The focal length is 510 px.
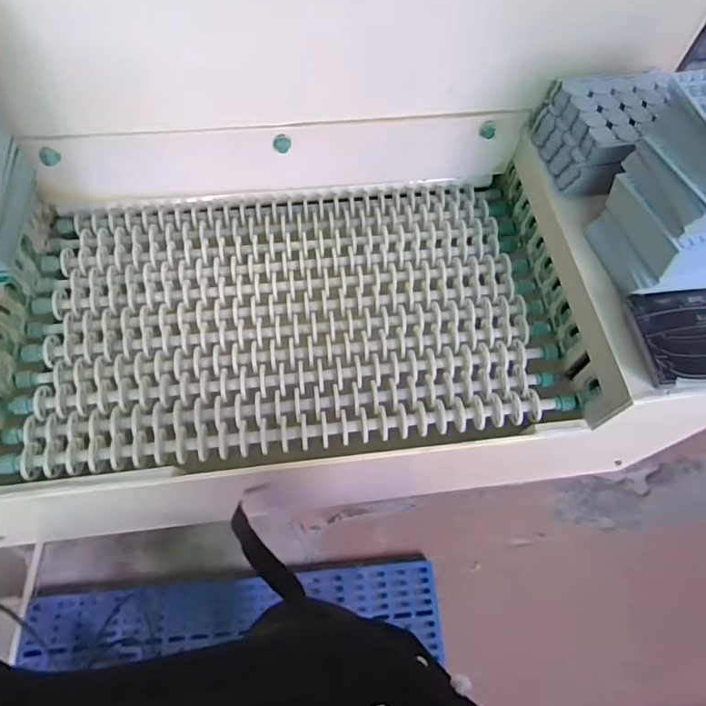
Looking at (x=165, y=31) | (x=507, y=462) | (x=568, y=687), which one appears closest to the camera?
(x=165, y=31)

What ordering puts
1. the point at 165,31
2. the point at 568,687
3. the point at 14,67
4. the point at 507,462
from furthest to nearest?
the point at 568,687, the point at 507,462, the point at 165,31, the point at 14,67

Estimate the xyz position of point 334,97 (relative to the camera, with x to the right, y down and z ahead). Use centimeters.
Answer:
(-2.6, -37.4, 70.9)

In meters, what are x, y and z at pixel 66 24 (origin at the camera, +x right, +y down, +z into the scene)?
(-0.318, -0.367, 0.536)

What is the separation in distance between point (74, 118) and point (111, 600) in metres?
1.177

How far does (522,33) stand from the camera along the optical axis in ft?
1.994

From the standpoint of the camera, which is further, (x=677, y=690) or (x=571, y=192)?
(x=677, y=690)

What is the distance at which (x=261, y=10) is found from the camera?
62.5 cm

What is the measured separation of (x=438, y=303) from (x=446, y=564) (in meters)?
0.902

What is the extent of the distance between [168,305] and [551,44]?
604 millimetres

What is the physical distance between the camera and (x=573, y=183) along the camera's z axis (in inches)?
24.80

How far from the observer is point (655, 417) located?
31.58 inches

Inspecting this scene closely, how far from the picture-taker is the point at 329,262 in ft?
2.375

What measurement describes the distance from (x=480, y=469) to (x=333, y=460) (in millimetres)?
681

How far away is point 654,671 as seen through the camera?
1.328m

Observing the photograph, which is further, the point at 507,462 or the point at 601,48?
the point at 507,462

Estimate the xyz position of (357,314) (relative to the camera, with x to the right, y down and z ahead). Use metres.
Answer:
(0.007, -0.056, 0.690)

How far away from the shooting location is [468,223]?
0.762m

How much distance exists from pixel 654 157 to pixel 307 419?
469 mm

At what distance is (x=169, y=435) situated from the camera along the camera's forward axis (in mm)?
617

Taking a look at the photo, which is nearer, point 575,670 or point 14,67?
point 14,67

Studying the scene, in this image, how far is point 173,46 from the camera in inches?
24.39

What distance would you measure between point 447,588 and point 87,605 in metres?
0.882
